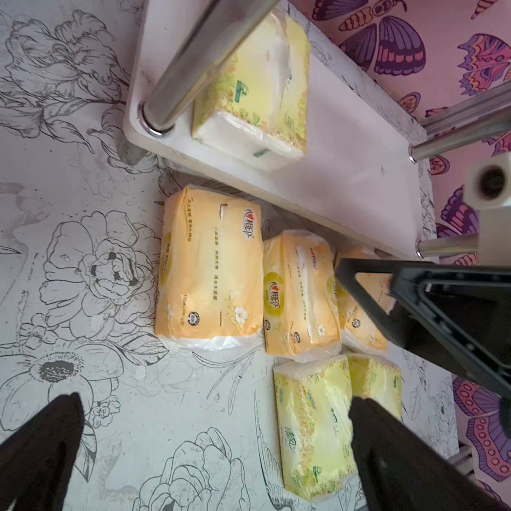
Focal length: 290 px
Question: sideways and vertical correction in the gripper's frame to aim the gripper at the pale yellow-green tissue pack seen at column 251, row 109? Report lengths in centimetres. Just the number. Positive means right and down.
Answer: [2.6, -8.0]

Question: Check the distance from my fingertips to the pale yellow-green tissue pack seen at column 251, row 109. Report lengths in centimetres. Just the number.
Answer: 19.6

